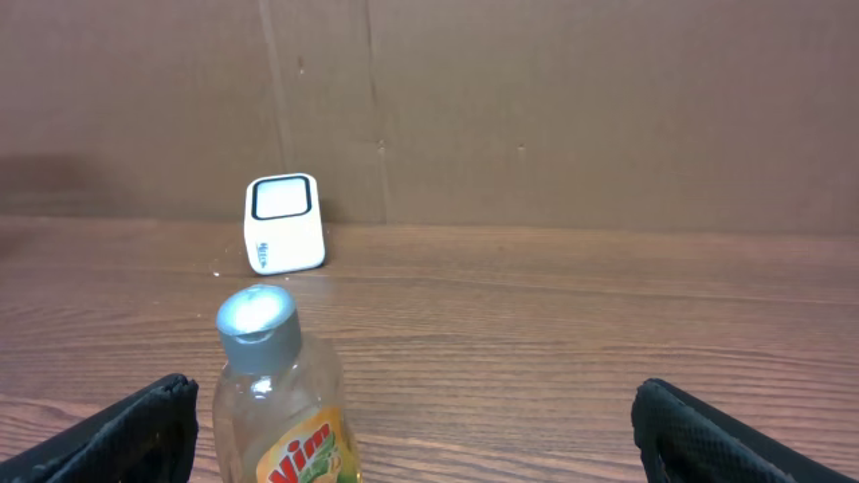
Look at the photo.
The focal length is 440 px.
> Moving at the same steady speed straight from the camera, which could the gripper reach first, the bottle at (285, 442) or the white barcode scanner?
the bottle
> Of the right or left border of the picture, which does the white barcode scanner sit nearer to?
left
